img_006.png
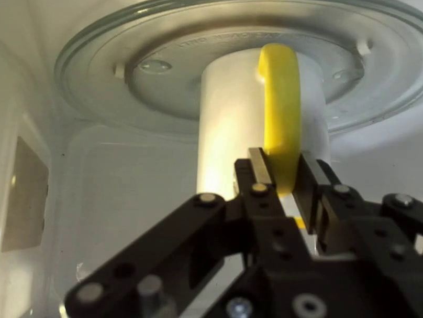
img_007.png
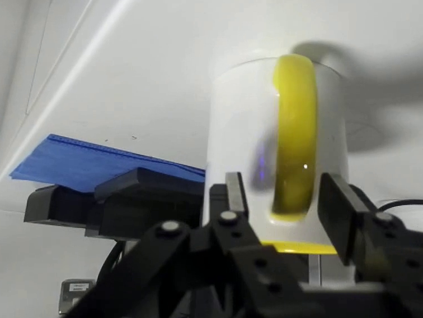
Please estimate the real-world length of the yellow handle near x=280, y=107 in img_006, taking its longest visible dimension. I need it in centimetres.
7 centimeters

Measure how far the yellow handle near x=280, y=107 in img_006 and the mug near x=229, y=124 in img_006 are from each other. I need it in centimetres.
4 centimeters

